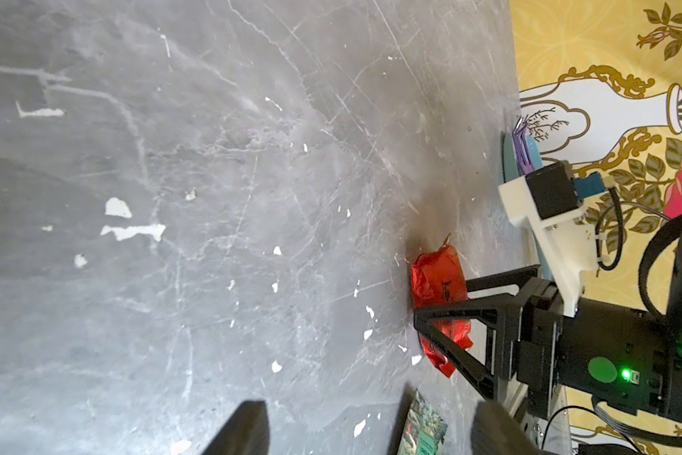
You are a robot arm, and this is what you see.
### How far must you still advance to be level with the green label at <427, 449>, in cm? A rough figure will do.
13 cm

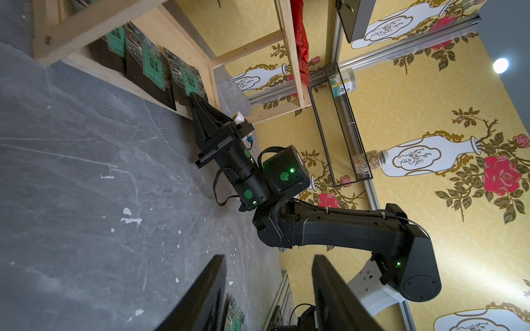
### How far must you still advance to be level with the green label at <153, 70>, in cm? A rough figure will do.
21 cm

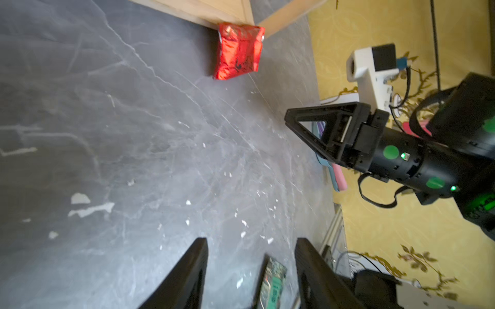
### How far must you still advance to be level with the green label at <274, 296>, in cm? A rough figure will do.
8 cm

